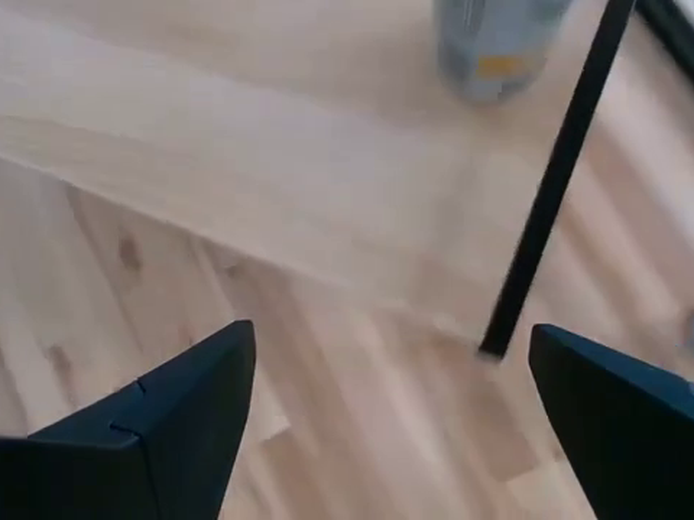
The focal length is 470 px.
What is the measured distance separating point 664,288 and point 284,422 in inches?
12.40

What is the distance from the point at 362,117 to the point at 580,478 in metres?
0.201

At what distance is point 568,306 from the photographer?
354mm

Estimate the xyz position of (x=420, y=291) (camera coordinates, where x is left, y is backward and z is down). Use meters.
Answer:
(-0.037, -0.232, 0.015)

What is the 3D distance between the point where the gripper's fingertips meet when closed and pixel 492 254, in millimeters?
133

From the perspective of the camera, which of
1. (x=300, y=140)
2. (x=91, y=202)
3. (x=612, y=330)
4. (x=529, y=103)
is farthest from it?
(x=91, y=202)

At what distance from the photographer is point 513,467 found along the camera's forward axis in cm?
35.3

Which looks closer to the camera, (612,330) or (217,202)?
(217,202)

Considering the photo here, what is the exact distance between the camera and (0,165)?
470 millimetres

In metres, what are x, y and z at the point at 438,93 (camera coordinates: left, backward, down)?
(-0.047, -0.239, -0.086)

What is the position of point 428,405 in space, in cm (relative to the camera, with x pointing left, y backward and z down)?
(-6.5, -36.9, 11.5)

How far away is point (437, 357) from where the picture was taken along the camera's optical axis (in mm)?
371

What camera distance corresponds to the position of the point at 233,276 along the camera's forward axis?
410mm

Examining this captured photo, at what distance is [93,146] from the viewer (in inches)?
10.99

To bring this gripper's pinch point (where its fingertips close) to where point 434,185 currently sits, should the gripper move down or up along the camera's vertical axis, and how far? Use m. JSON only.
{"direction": "up", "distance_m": 0.056}

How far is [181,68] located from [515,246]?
0.211 metres

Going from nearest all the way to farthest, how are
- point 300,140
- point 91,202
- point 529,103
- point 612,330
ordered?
point 529,103, point 300,140, point 612,330, point 91,202

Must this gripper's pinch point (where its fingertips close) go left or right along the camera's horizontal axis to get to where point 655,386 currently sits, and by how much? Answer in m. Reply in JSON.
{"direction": "right", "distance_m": 0.035}

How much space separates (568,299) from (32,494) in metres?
0.371

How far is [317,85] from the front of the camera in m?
0.254

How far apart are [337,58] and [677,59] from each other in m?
0.285

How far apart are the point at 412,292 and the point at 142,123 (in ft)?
0.602

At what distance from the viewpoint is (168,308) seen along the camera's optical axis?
419 millimetres

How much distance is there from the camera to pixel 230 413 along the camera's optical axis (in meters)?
0.088

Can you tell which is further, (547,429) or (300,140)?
(547,429)

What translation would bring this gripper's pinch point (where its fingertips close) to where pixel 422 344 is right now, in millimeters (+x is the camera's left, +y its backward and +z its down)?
(-47, -265, 49)

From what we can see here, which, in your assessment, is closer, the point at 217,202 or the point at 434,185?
the point at 434,185
